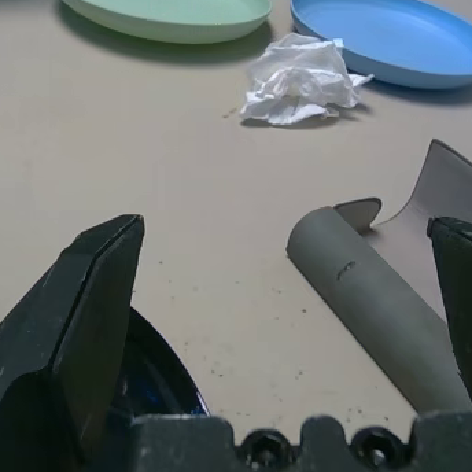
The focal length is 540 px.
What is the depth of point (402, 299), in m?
0.217
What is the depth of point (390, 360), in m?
0.216
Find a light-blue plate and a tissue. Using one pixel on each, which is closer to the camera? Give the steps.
Light-blue plate: pixel (404, 40), depth ~ 51.0 cm
Tissue: pixel (299, 77), depth ~ 35.2 cm
Depths: 35.2 < 51.0
Closer: tissue
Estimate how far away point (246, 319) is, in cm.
22.7
